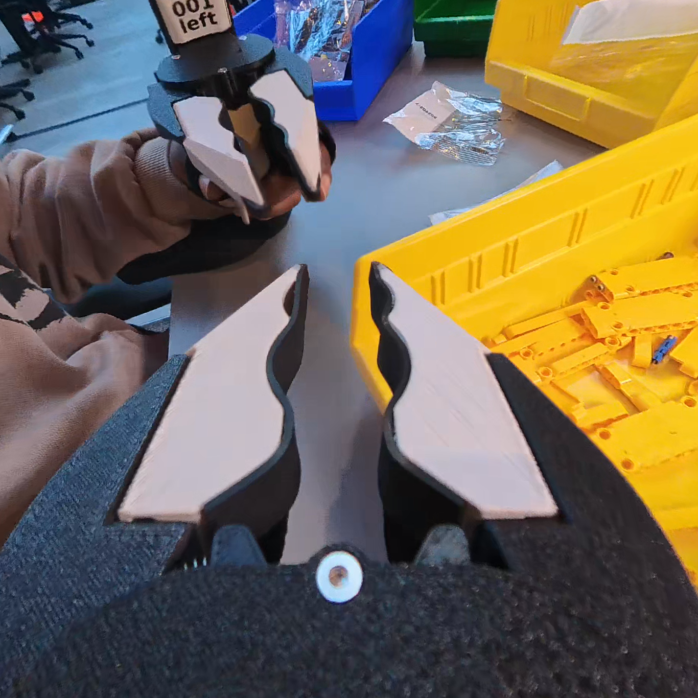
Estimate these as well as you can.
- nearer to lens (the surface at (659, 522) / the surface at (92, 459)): the surface at (92, 459)
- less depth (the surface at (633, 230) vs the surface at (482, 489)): the surface at (482, 489)
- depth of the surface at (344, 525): 9.0 inches
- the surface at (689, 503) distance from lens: 8.1 inches
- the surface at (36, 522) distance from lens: 2.5 inches
